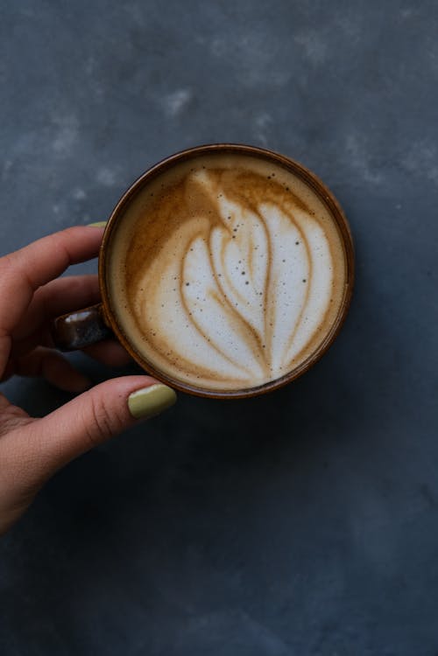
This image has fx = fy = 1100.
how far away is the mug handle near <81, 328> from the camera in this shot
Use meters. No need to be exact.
roughly 0.40m

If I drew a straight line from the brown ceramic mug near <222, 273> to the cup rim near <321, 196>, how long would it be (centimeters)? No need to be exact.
roughly 5cm

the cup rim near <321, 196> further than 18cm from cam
yes

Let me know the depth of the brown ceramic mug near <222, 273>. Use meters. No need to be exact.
roughly 0.40m

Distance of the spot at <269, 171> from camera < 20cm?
no

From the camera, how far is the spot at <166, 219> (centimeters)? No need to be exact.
roughly 40cm

